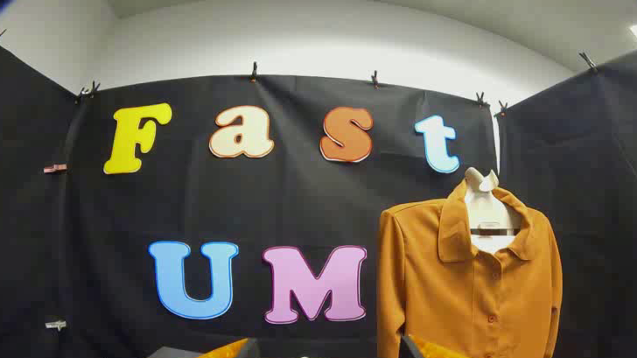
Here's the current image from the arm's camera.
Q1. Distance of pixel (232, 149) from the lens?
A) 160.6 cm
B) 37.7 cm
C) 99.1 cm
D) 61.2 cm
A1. C

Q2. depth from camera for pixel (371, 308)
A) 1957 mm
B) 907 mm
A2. B

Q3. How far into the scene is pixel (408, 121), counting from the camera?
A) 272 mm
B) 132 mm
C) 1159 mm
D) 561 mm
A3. C

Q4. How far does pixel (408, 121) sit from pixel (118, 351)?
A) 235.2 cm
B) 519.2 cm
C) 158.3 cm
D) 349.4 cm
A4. C

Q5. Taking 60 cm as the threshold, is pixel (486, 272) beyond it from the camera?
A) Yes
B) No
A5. B

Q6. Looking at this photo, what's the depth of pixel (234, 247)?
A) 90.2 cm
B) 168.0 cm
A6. A

